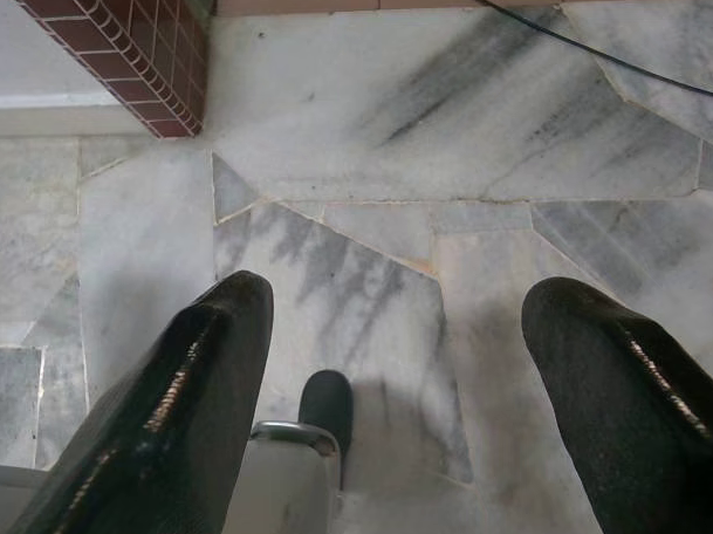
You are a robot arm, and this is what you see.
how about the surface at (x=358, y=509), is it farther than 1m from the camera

No

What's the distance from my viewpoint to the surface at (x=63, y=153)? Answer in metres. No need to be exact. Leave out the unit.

0.74

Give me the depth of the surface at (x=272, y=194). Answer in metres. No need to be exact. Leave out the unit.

0.71

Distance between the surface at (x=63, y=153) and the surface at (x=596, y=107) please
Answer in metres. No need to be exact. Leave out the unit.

0.81

